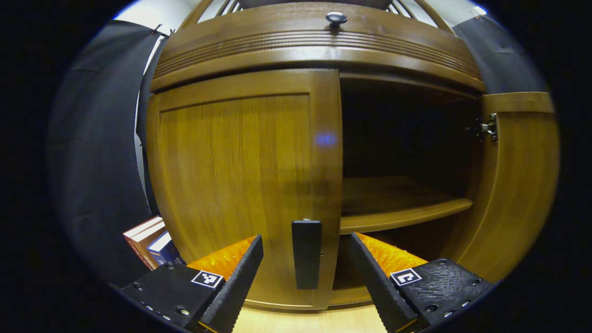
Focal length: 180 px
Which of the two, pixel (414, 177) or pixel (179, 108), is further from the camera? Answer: pixel (414, 177)
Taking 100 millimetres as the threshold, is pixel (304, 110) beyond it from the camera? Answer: Yes
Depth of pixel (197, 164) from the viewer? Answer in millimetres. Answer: 192
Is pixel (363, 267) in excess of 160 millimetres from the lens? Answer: No
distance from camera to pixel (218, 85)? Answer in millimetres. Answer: 164
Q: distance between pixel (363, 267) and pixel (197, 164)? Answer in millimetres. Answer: 211
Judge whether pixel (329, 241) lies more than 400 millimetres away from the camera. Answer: No
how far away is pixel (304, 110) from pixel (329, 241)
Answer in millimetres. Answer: 183
